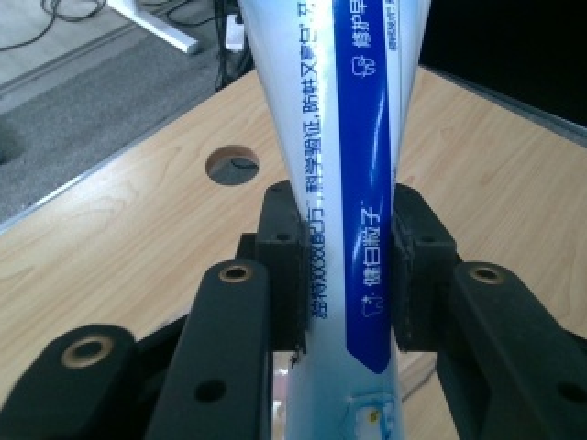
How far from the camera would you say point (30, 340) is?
About 0.277 m.
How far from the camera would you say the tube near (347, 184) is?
About 0.087 m.
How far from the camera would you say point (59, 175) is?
About 1.130 m.
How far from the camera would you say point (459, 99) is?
About 0.417 m.
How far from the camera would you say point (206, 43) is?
About 1.465 m.
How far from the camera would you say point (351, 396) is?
About 0.082 m.
